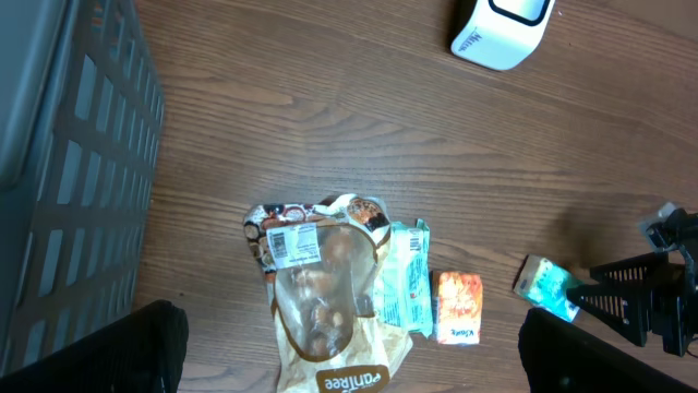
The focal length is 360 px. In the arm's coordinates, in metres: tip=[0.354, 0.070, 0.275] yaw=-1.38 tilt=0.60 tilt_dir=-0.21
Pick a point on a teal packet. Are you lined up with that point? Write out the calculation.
Teal packet: pixel (400, 285)
Where the gripper would land if lowered straight down: (279, 256)
Offset right in the image ≈ 0.126 m
Offset up in the image ≈ -0.033 m
Image right, in the arm's axes = (cos(yaw), sin(yaw)) = (cos(-1.38), sin(-1.38)) = (0.190, -0.982)
Image up, in the arm's axes = (-sin(yaw), cos(yaw)) = (0.982, 0.190)
Move = offset right × image right + offset up × image up = 0.126 × (0.190, -0.982) + (-0.033) × (0.982, 0.190) = (-0.008, -0.130) m
Goal = tip + move = (0.354, 0.070) + (-0.008, -0.130) = (0.346, -0.060) m
Length of the move = √((-0.008)² + (-0.130)²) = 0.130 m
Lined up (within 0.02 m)? 0.130 ≥ 0.02, so no
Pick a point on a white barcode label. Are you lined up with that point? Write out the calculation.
White barcode label: pixel (295, 249)
Where the gripper would land if lowered straight down: (279, 256)
Offset right in the image ≈ 0.013 m
Offset up in the image ≈ 0.007 m
Image right, in the arm's axes = (cos(yaw), sin(yaw)) = (cos(-1.38), sin(-1.38)) = (0.190, -0.982)
Image up, in the arm's axes = (-sin(yaw), cos(yaw)) = (0.982, 0.190)
Move = offset right × image right + offset up × image up = 0.013 × (0.190, -0.982) + 0.007 × (0.982, 0.190) = (0.009, -0.011) m
Goal = tip + move = (0.354, 0.070) + (0.009, -0.011) = (0.363, 0.059) m
Length of the move = √(0.009² + (-0.011)²) = 0.014 m
Lined up (within 0.02 m)? 0.014 < 0.02, so yes
